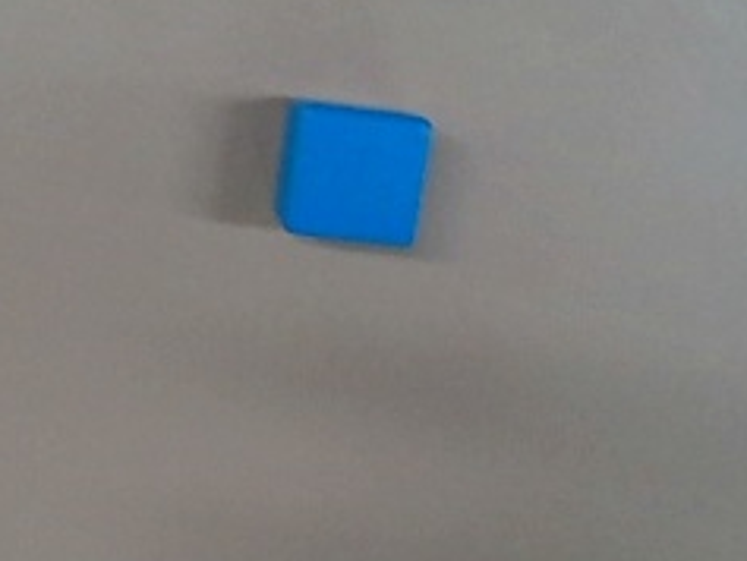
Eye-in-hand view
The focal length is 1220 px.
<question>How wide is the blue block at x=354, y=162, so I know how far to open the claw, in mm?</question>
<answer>55mm</answer>
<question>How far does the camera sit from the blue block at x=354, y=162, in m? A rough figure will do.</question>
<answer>0.46m</answer>
